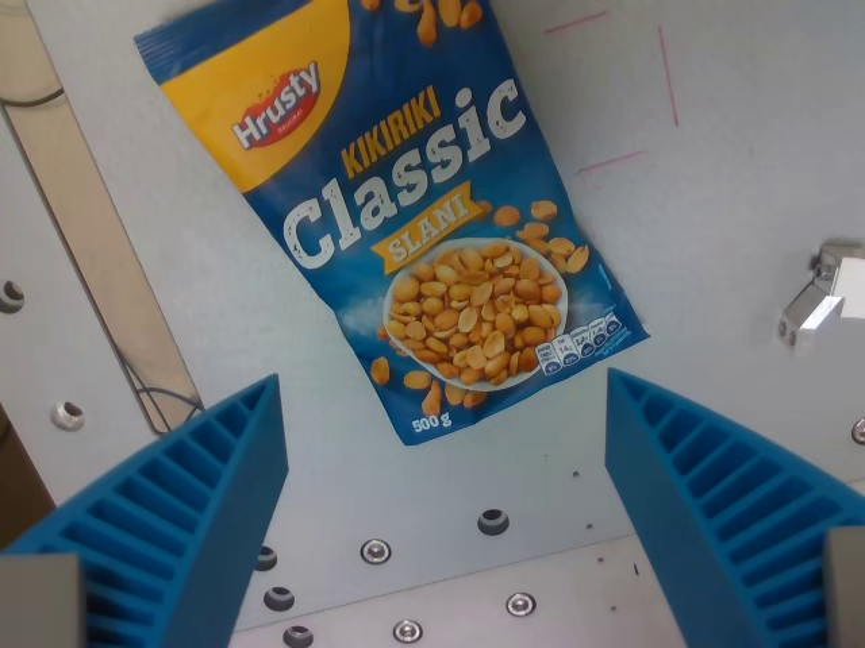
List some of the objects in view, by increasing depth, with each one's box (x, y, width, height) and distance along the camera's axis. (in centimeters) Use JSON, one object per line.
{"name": "blue peanut bag", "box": [137, 0, 509, 446], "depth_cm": 35.4}
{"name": "metal latch", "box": [778, 240, 87, 111], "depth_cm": 39.9}
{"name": "metal screw", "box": [50, 402, 35, 30], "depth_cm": 44.2}
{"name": "metal screw", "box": [361, 539, 31, 25], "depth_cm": 48.1}
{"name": "metal screw", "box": [505, 593, 32, 24], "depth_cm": 49.6}

